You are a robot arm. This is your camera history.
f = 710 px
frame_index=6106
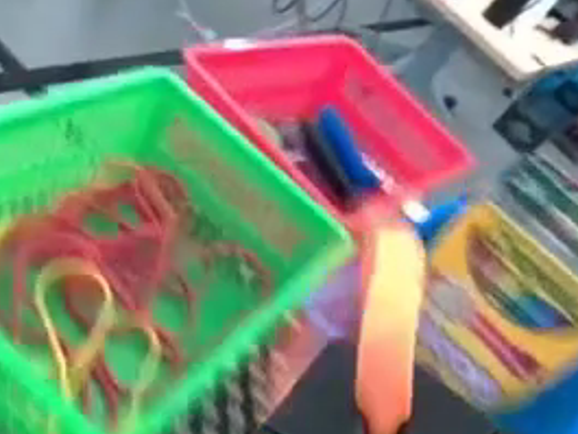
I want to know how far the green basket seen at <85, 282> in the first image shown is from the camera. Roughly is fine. Roughly 26 centimeters.
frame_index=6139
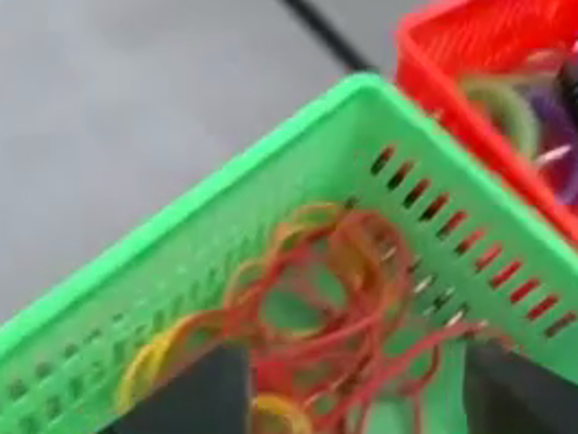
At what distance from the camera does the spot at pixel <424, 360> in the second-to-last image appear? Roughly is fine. Approximately 31 centimeters.
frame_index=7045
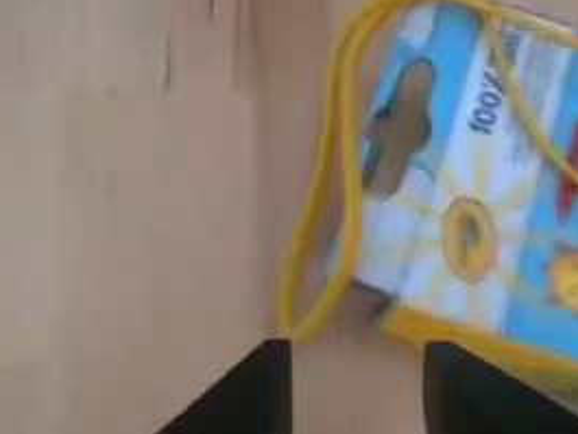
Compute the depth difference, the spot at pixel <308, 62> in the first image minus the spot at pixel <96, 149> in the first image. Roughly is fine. 12 centimeters more distance.
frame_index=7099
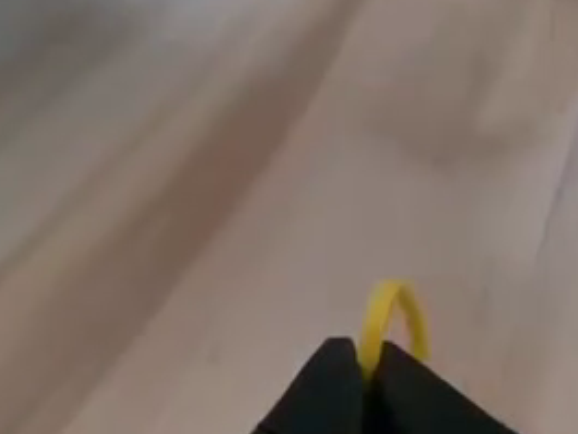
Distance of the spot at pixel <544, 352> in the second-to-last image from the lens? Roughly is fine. The depth is 13 centimeters.
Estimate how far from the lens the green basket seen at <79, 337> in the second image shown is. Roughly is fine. Looks like 17 centimeters.
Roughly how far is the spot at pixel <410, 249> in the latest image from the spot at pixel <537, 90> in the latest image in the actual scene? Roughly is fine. Estimated: 14 centimeters.
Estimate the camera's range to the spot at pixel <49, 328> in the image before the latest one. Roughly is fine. Roughly 15 centimeters.
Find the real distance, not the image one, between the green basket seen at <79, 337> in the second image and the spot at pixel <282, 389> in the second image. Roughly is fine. Around 6 centimeters, point to point.
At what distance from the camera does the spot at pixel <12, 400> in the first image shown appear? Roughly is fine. It's roughly 19 centimeters from the lens.
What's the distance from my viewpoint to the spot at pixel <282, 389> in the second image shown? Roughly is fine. Depth: 19 centimeters.
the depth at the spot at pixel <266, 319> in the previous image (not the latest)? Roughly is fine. The camera is 15 centimeters from the spot at pixel <266, 319> in the previous image (not the latest).
